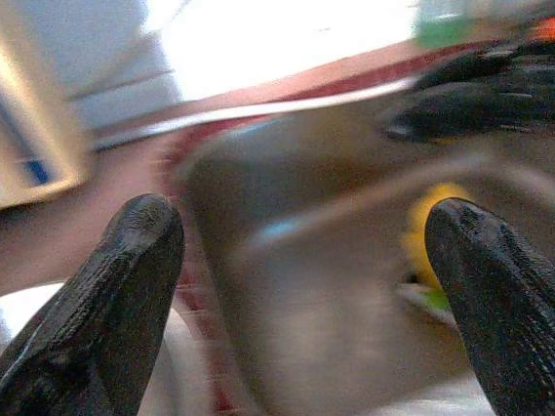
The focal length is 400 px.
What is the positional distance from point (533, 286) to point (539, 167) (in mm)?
462

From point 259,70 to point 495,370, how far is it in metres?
0.440

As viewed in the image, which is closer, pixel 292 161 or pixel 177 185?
pixel 177 185

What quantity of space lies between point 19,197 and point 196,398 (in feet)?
0.676

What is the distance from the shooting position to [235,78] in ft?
1.509

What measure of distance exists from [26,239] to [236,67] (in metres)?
0.282

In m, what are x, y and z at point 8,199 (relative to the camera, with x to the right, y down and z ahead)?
(-0.189, -0.006, 0.279)

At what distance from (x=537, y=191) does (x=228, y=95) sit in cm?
36.8

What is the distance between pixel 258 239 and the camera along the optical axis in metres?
0.452

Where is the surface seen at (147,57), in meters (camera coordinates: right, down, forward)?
(-0.136, -0.157, 0.416)

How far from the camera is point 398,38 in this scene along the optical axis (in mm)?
500

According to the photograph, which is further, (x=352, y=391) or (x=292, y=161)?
(x=292, y=161)

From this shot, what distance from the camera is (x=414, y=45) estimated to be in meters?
0.471

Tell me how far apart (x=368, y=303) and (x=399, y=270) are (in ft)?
0.168

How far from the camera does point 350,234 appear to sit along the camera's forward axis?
17.97 inches

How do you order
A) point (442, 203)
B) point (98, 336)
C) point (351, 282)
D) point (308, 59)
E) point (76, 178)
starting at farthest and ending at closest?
point (308, 59), point (351, 282), point (76, 178), point (442, 203), point (98, 336)

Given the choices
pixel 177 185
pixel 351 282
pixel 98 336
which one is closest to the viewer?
pixel 98 336

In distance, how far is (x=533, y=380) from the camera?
63 mm

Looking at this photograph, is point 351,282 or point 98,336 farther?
point 351,282

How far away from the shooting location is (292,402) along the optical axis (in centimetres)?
31.6

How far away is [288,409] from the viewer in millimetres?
311

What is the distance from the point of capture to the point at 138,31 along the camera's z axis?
399 mm

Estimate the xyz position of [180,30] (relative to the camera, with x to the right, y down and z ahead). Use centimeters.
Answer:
(-10.1, -18.5, 41.4)
